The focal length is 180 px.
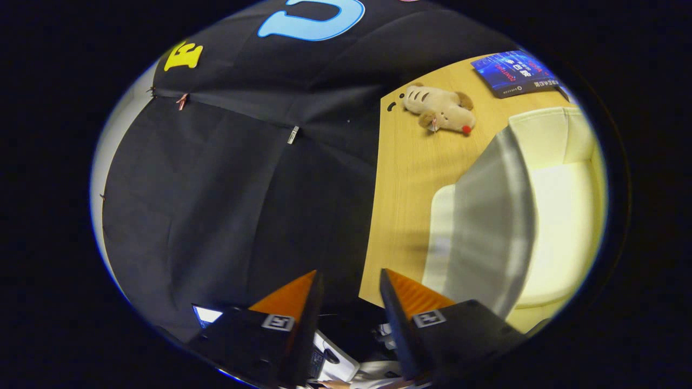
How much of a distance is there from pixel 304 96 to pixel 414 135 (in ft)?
1.912

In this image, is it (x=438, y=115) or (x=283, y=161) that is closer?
(x=438, y=115)

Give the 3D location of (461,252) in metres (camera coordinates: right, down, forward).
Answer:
(0.188, 0.100, 0.248)

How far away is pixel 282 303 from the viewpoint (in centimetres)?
8.5

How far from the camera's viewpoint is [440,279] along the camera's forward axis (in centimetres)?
26.7

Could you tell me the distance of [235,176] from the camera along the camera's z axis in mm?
613

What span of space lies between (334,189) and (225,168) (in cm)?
51.4

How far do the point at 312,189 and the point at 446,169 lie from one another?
580 mm

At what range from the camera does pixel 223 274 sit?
50.1 cm

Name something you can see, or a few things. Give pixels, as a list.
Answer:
- storage box (562, 215)

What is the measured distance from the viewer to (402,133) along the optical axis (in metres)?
0.491

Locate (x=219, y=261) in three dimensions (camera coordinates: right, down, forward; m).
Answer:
(-0.508, 0.267, 0.508)

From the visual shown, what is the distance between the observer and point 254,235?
61.4cm

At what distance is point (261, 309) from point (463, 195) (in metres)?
0.341

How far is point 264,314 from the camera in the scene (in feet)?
0.212

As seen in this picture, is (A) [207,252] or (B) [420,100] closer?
(B) [420,100]

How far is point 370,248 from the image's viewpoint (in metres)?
0.477

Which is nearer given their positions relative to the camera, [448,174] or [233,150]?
[448,174]
